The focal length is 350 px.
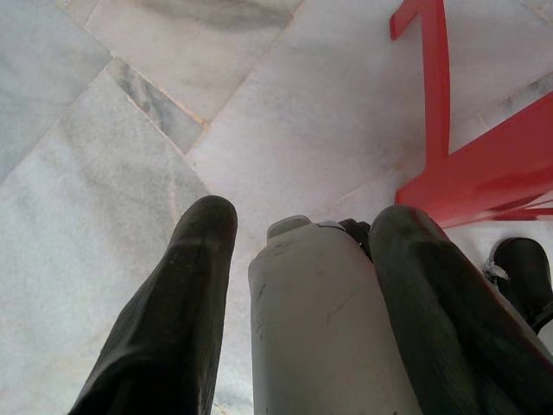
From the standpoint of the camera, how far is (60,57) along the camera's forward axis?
0.57 meters

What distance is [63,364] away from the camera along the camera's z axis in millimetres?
531

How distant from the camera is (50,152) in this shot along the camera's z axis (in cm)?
56.2

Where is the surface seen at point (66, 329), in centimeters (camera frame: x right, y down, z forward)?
(-33.7, 20.1, 53.9)

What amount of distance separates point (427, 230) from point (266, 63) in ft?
1.67

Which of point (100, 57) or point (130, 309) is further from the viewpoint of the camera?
point (100, 57)

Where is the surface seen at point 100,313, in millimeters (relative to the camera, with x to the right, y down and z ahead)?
(-283, 176, 541)

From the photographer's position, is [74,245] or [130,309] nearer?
[130,309]

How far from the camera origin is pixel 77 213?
1.815 feet

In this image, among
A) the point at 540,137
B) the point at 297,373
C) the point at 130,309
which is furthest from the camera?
the point at 540,137

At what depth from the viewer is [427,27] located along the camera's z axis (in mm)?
417

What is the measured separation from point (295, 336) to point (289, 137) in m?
0.44

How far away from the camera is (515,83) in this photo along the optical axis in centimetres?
50.7

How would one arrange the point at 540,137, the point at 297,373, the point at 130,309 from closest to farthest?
the point at 130,309, the point at 297,373, the point at 540,137

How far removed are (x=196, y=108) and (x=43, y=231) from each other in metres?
0.32

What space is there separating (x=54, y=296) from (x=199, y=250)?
0.60 metres

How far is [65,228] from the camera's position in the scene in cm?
55.3

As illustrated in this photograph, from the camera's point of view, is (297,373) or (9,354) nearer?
(297,373)

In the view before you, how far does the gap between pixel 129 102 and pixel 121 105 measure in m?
0.01

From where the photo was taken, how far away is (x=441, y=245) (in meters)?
0.07

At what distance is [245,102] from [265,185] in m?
0.13

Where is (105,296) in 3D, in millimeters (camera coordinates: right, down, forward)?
(-277, 151, 546)

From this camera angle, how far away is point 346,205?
1.723ft
